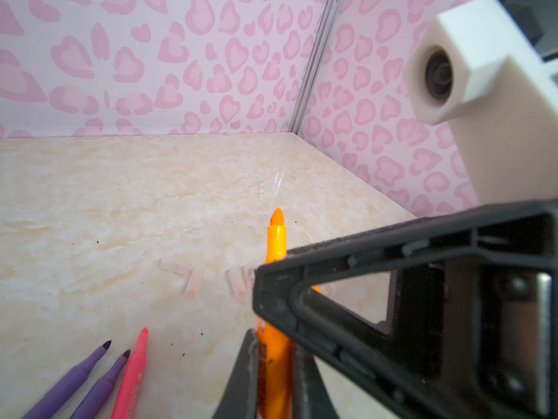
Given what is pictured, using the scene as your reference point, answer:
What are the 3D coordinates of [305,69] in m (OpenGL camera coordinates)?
(0.089, 0.446, -0.803)

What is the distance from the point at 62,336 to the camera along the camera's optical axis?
21.1 cm

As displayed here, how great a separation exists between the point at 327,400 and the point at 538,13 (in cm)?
12.7

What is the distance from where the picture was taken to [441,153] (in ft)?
2.04

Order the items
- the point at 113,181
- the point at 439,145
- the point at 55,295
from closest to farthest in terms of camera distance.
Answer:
the point at 55,295
the point at 113,181
the point at 439,145

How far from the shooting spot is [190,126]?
637 mm

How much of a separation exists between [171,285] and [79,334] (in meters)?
0.09

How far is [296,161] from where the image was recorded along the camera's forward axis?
2.226 feet

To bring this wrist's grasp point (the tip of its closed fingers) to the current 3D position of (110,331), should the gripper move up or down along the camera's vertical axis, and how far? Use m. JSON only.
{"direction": "down", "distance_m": 0.061}

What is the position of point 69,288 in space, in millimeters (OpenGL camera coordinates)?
(-222, -78, -243)

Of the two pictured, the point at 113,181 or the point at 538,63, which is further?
the point at 113,181

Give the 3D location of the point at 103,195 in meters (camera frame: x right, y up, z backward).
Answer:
(-0.272, 0.021, -0.357)

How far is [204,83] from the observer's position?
603 mm

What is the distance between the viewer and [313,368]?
7.1 cm

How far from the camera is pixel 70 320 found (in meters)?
0.22

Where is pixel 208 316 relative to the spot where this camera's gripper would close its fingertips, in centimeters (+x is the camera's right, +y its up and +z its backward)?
(-7.8, -6.3, -17.2)

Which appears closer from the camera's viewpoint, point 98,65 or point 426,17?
point 98,65

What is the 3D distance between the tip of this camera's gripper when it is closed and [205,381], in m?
0.17

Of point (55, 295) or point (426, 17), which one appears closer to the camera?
point (55, 295)

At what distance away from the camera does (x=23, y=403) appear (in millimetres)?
172

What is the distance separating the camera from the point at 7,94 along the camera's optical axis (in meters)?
0.39

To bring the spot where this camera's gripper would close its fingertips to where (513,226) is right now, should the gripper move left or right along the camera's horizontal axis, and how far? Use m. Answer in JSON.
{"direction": "right", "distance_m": 0.060}

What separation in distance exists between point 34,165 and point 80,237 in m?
0.18

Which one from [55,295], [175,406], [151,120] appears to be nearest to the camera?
[175,406]

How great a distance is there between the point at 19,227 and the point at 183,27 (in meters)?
0.47

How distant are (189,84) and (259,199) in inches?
13.61

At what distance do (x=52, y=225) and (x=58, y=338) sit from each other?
0.15m
